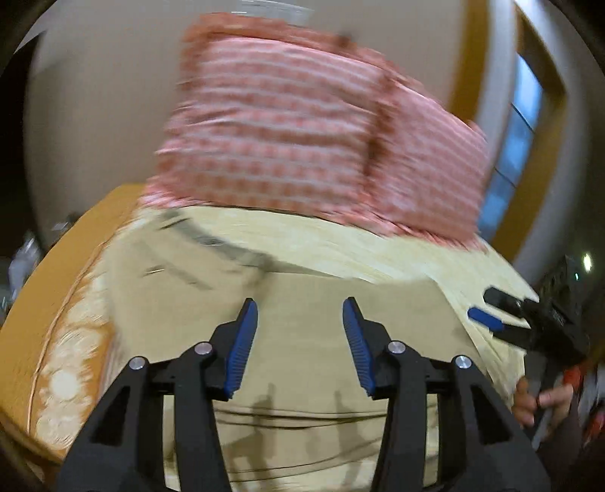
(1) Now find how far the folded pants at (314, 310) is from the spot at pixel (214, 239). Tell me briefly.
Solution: Roughly 178 mm.
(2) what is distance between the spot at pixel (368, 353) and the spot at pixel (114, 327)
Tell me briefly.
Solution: Somewhere around 234 mm.
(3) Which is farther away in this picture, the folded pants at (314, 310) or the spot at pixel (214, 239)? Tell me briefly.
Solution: Looks like the spot at pixel (214, 239).
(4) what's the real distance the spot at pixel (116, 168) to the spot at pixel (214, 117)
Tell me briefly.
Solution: 348 mm or so.
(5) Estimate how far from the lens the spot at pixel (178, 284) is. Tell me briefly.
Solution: Looks like 237 mm.
